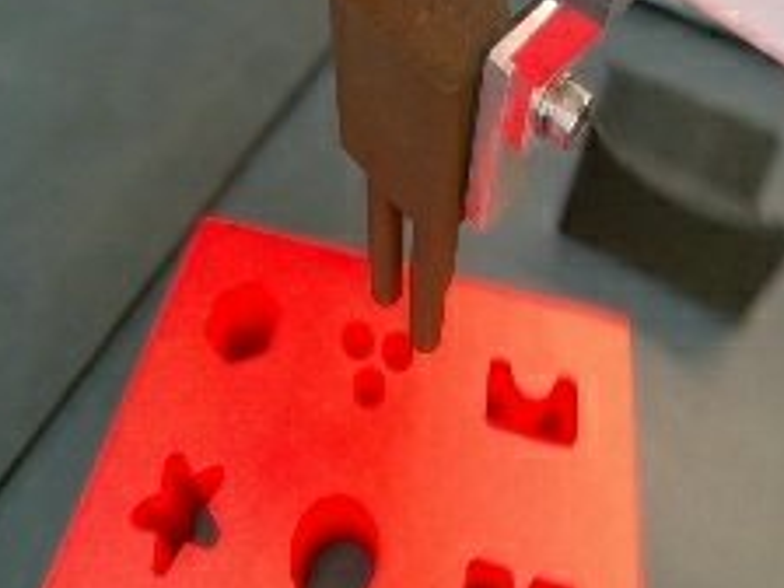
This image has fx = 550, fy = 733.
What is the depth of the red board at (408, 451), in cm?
24.3
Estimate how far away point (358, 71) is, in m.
0.125
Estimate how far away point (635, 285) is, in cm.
34.8
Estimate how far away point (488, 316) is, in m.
0.276
